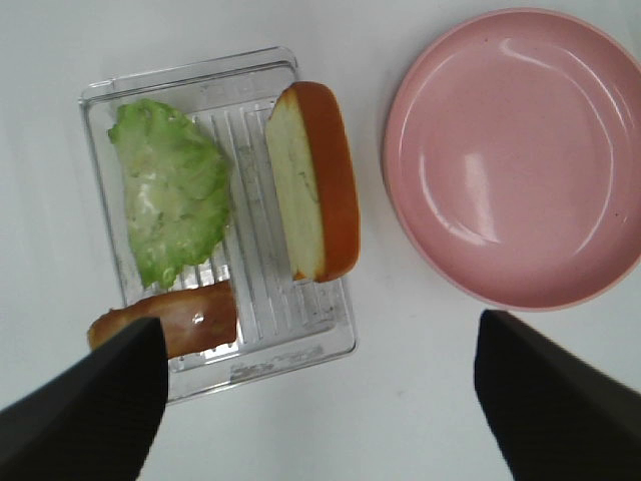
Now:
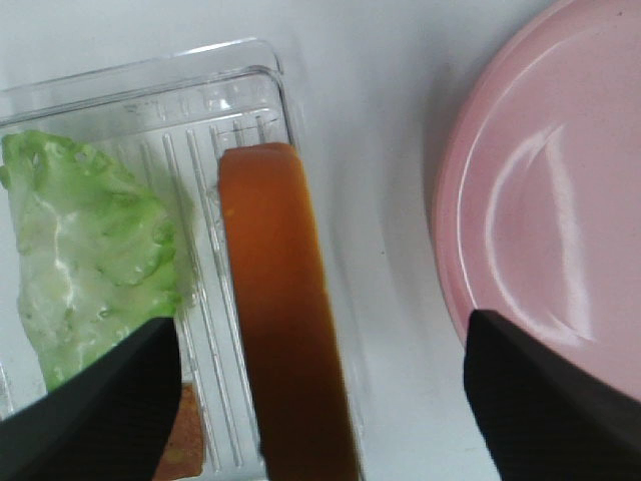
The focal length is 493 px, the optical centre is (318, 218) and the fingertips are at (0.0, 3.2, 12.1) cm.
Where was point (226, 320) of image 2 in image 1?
[252, 235]
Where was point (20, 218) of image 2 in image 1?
[133, 154]
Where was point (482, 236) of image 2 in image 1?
[416, 174]
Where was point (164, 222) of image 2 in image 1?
[219, 161]
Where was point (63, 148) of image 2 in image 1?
[163, 110]
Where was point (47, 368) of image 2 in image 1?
[142, 254]
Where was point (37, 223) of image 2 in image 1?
[144, 157]
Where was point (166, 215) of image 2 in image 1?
[220, 157]
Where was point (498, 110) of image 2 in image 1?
[419, 97]
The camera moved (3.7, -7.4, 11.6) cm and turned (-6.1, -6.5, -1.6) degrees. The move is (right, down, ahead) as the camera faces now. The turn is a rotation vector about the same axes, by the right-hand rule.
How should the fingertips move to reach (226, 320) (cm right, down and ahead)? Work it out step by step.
Match in image 1: (252, 235)
Lens distortion: small
With the camera's turn undone = (252, 235) rotated by (6.1, 6.5, 1.6) degrees = (309, 181)
Shift in y = 181 - 320 = -139 px
Pixels from centre = 181 - 218 = -37 px
Depth = (focal length · move down - pixels from centre · move ahead) / shift = (493 · (-7.4) - (-37) · 11.6) / (-139) = (-3648.2 - (-429.2)) / (-139) = -3219 / (-139) = 23.2 cm
Right of the camera = (x - centre x) · depth / focal length = (226 - 318) · 23.2 / 493 = -4.3 cm
Down from the camera = (y - centre y) · depth / focal length = (320 - 218) · 23.2 / 493 = 4.8 cm
Offset = (right, down, depth) - fingertips = (-4.3, 4.8, 23.2) - (0.0, 3.2, 12.1) = (-4.3, 1.6, 11.1) cm
Between the fingers? no
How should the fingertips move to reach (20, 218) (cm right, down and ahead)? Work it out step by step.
Match in image 1: (133, 154)
Lens distortion: small
With the camera's turn undone = (133, 154) rotated by (6.1, 6.5, 1.6) degrees = (194, 99)
Shift in x = 194 - 20 = 174 px
Pixels from centre = 194 - 318 = -124 px
Depth = (focal length · move right - pixels from centre · move ahead) / shift = (493 · 3.7 - (-124) · 11.6) / 174 = (1824.1 - (-1438.4)) / 174 = 3262.5 / 174 = 18.8 cm
Right of the camera = (x - centre x) · depth / focal length = (20 - 318) · 18.8 / 493 = -11.4 cm
Down from the camera = (y - centre y) · depth / focal length = (218 - 218) · 18.8 / 493 = 0.0 cm
Offset = (right, down, depth) - fingertips = (-11.4, 0.0, 18.8) - (0.0, 3.2, 12.1) = (-11.4, -3.2, 6.7) cm
Between the fingers? no
